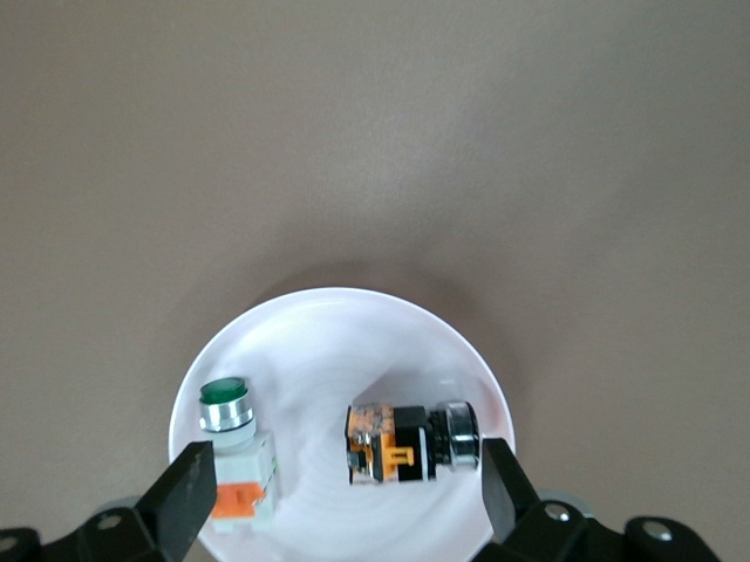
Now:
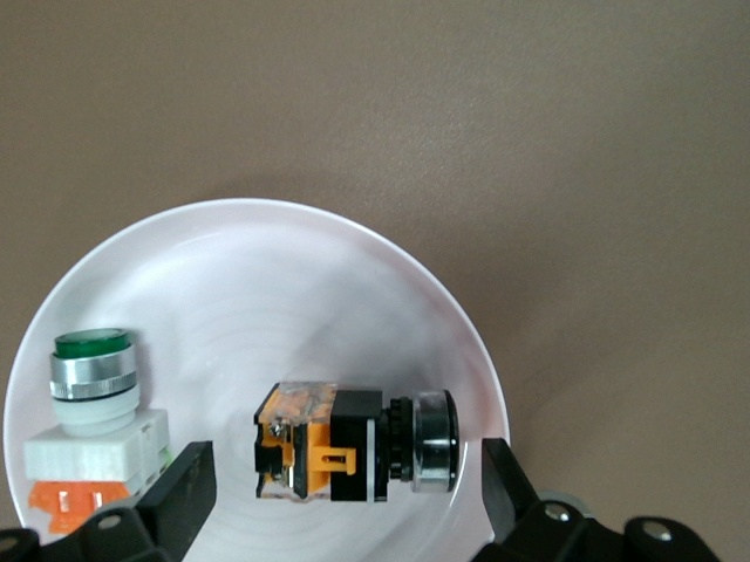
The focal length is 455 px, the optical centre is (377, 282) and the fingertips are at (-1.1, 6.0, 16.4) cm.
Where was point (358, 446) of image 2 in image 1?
[414, 446]
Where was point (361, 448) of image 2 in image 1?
[416, 447]
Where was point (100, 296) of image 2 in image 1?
[221, 357]
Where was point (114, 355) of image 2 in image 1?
[240, 399]
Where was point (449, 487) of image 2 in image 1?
[475, 467]
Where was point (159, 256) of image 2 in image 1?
[260, 327]
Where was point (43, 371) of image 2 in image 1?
[193, 410]
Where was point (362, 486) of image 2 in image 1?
[419, 471]
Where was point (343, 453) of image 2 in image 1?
[405, 451]
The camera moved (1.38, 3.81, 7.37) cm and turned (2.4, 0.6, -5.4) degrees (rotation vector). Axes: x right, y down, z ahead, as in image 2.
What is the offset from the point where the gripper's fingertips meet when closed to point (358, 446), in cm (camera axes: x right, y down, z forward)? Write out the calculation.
In image 1: (414, 446)
Lens distortion: small
Without the rotation = (414, 446) rotated by (-2.4, -0.6, 5.4) degrees = (393, 470)
Shift in x = 393 - 358 = 35 px
Pixels from centre = 393 - 377 = 16 px
Depth = (focal length * move right - pixels from centre * move ahead) / shift = (455 * 1.38 - 16 * 7.37) / 35 = (627.9 - 117.92) / 35 = 509.98 / 35 = 14.6 cm
Right of the camera = (x - centre x) * depth / focal length = (358 - 377) * 14.6 / 455 = -0.6 cm
Down from the camera = (y - centre y) * depth / focal length = (446 - 282) * 14.6 / 455 = 5.3 cm
Offset = (right, down, depth) - fingertips = (-0.6, 5.3, 14.6) - (-1.1, 6.0, 16.4) = (0.5, -0.7, -1.8) cm
Between the fingers? yes
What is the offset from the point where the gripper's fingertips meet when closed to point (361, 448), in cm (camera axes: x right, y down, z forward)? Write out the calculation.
In image 1: (416, 447)
Lens distortion: small
Without the rotation = (416, 447) rotated by (-2.4, -0.6, 5.4) degrees = (395, 472)
Shift in x = 395 - 361 = 34 px
Pixels from centre = 395 - 377 = 18 px
Depth = (focal length * move right - pixels from centre * move ahead) / shift = (455 * 1.38 - 18 * 7.37) / 34 = (627.9 - 132.66) / 34 = 495.24 / 34 = 14.6 cm
Right of the camera = (x - centre x) * depth / focal length = (361 - 377) * 14.6 / 455 = -0.5 cm
Down from the camera = (y - centre y) * depth / focal length = (448 - 282) * 14.6 / 455 = 5.3 cm
Offset = (right, down, depth) - fingertips = (-0.5, 5.3, 14.6) - (-1.1, 6.0, 16.4) = (0.6, -0.7, -1.8) cm
Between the fingers? yes
